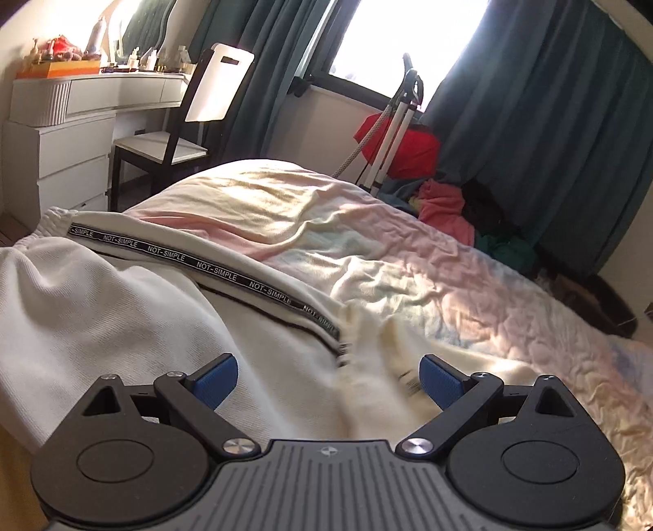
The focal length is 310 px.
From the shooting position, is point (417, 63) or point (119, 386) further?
point (417, 63)

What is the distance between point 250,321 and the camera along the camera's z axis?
0.848ft

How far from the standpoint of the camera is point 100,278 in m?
0.161

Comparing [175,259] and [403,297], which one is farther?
[403,297]

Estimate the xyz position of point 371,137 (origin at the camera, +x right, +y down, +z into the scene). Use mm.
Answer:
(178, -621, 1165)

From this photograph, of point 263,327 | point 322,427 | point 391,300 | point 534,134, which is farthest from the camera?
point 534,134

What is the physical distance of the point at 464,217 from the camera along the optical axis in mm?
1420

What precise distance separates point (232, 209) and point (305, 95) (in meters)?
1.517

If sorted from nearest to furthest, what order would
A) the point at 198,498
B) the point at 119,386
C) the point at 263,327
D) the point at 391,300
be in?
the point at 198,498 < the point at 119,386 < the point at 263,327 < the point at 391,300

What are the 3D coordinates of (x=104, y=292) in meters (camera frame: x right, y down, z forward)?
(-0.144, 0.004, 0.157)

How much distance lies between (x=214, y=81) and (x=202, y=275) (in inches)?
44.54

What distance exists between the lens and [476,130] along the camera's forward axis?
138.4 cm

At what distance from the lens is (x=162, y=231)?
25.6 cm

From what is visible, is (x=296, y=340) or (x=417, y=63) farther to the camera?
(x=417, y=63)

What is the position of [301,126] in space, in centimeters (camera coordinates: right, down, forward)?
(-16.3, -94.6, 164.0)

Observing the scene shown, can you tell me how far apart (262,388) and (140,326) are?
0.103 m

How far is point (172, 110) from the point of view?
4.825 ft

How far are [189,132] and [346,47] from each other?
108.3 centimetres

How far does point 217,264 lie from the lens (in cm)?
26.4

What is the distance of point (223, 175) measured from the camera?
19.72 inches

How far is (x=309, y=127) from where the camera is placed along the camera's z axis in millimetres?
1636

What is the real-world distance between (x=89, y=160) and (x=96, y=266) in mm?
1045

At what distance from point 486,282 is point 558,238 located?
1586mm
